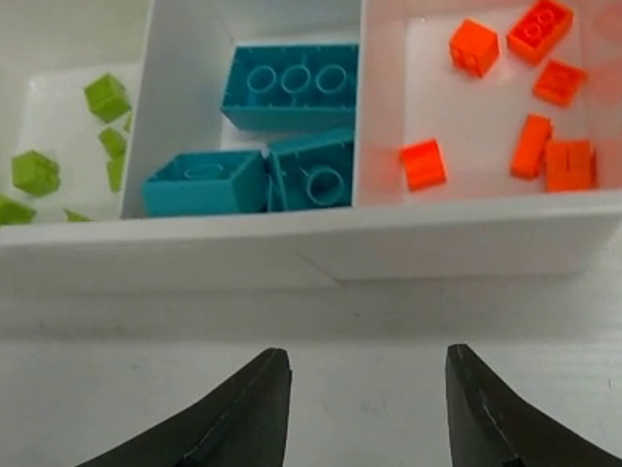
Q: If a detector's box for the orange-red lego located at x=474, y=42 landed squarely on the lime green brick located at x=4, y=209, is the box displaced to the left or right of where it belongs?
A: left
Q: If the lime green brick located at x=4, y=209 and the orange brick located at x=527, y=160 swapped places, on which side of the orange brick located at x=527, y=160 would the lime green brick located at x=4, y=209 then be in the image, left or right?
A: right
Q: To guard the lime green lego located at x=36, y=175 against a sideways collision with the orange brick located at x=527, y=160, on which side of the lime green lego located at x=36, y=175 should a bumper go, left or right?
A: right
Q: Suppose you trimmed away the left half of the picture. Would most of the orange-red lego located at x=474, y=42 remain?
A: yes
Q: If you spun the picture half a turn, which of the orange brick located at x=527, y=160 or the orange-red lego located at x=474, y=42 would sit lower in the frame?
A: the orange-red lego
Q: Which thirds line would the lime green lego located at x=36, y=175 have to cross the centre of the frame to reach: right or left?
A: right
